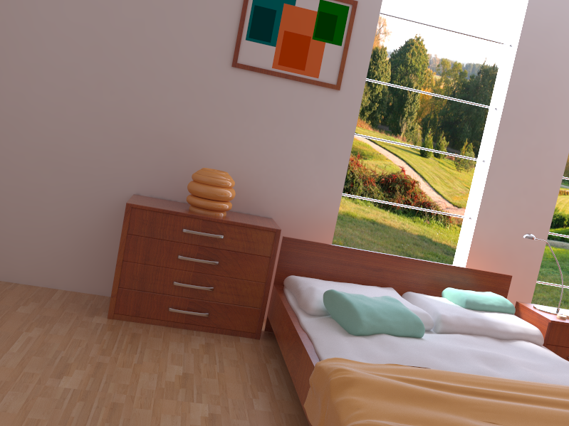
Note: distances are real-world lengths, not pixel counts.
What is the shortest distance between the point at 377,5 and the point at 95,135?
70.3 inches

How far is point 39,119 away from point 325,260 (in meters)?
1.77

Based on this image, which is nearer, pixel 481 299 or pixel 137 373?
pixel 137 373

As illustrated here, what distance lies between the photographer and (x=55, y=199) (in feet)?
11.8

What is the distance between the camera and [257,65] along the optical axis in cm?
364

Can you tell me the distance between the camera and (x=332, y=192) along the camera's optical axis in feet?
12.5

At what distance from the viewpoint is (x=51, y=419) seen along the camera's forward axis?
2.16 meters

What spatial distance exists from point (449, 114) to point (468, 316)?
3183 mm

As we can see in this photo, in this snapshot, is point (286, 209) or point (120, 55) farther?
point (286, 209)

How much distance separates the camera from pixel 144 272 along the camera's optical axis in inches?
130

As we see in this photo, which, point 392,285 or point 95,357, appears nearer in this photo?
point 95,357

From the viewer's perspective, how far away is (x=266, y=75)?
12.0 ft

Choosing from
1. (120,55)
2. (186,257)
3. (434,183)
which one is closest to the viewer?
(186,257)

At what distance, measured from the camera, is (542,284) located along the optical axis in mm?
6052

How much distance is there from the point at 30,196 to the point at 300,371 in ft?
6.35

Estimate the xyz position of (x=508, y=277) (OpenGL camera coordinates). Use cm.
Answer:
(135, -39, -377)

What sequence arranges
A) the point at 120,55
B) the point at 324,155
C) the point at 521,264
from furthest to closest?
the point at 521,264 > the point at 324,155 > the point at 120,55

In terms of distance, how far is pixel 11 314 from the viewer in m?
3.11

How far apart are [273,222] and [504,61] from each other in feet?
5.97

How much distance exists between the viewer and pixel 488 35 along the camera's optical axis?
19.3ft

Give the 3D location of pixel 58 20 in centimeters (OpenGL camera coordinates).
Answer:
(-122, 104, -347)

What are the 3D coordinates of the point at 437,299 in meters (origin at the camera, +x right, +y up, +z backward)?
(0.86, -0.48, -3.51)

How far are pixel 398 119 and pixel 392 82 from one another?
1.16 feet
